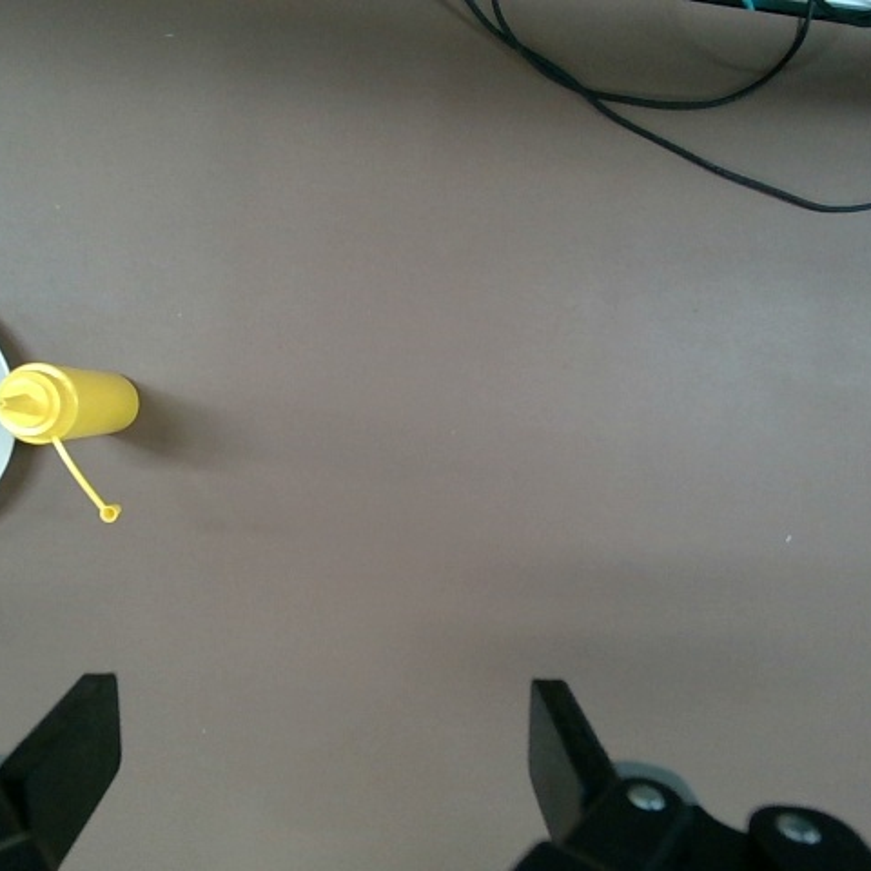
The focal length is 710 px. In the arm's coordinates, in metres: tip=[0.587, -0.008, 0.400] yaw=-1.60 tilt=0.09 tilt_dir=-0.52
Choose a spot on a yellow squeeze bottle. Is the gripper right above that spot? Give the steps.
Yellow squeeze bottle: at (48, 403)
Where the gripper would land: (336, 496)
Gap right in the image ≈ -0.165 m
Gap up in the image ≈ 0.073 m
Image right, in the arm's axes = (cos(yaw), sin(yaw)) = (cos(-1.60), sin(-1.60)) = (-0.029, -1.000)
Image up, in the arm's axes = (-sin(yaw), cos(yaw)) = (1.000, -0.029)
Move = gap right * image right + gap up * image up = -0.165 * (-0.029, -1.000) + 0.073 * (1.000, -0.029) = (0.078, 0.163) m
New position = tip + move = (0.587, -0.008) + (0.078, 0.163) = (0.665, 0.155) m
Distance to move = sqrt(0.078^2 + 0.163^2) = 0.181 m
Lined up (within 0.02 m)? 0.181 >= 0.02, so no
